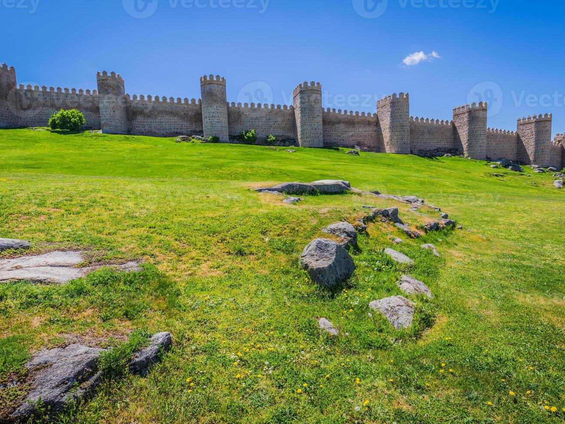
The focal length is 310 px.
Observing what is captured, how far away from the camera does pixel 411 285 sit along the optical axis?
8.63 meters

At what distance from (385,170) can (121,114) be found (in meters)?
40.3

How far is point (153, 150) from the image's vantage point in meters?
37.2

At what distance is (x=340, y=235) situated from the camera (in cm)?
1124

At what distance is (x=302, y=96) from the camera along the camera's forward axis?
51968 mm

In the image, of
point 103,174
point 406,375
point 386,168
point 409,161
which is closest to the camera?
point 406,375

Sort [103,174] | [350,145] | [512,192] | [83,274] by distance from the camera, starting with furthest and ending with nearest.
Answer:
[350,145], [512,192], [103,174], [83,274]

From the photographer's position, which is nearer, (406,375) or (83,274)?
(406,375)

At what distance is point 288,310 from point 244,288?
4.65 feet

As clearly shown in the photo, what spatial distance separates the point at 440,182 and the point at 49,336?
3451 cm

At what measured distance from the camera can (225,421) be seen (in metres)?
4.65

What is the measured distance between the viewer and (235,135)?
5347 centimetres

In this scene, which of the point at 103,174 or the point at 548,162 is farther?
the point at 548,162

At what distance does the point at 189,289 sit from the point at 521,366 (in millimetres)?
7202

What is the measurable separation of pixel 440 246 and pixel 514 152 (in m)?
65.3

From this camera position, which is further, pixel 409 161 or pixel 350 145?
pixel 350 145

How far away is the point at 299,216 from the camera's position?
12.8m

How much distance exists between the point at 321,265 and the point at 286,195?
916cm

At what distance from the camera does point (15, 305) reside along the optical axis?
5859 millimetres

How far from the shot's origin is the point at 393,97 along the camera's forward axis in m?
53.9

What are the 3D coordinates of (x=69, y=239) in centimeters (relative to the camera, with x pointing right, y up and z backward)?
(-628, -81, -919)

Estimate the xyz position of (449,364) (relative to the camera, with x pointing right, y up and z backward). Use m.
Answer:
(3.19, -2.91, -5.86)

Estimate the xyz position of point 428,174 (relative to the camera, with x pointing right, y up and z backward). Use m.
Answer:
(18.04, 4.62, -38.00)
